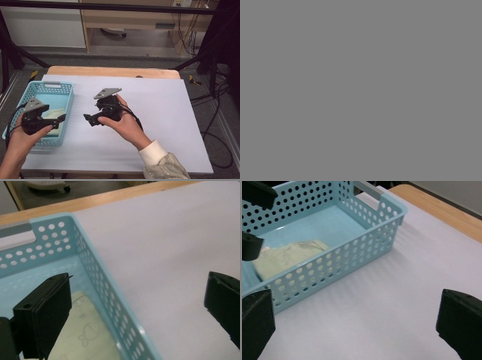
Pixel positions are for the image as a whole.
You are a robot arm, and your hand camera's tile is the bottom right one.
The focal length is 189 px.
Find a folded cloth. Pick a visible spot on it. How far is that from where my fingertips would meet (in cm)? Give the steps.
Where the fingertips would meet: pixel (353, 295), depth ≈ 11.2 cm
Folded cloth: pixel (287, 255), depth ≈ 32.6 cm
Forward = object depth − fingertip depth = 32.6 − 11.2 = 21.4 cm
Right of the fingertips ≈ -9.7 cm
Down from the fingertips ≈ -5.6 cm
Total distance = √(forward² + right² + down²) = √(21.4² + (-9.7)² + (-5.6)²) = 24.2 cm
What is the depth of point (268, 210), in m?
0.37
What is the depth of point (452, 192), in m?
1.26
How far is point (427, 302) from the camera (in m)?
0.28
